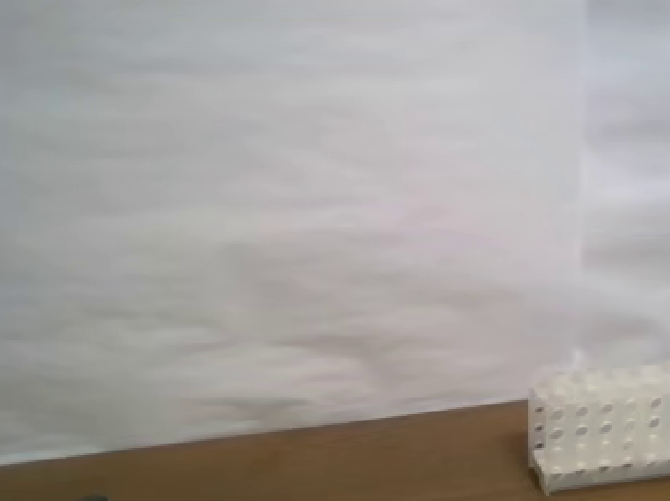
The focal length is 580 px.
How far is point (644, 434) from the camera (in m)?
0.514
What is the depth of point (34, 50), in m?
0.515
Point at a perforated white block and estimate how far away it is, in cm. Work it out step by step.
Location: (637, 423)
Edges: (630, 368), (644, 477)
Size in pixels = sqrt((644 - 630)^2 + (477 - 368)^2) = 110 px
Real size ≈ 10.0 cm
Depth = focal length * real size / size in pixels = 580 * 10.0 / 110 = 52.7 cm
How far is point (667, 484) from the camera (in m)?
0.519
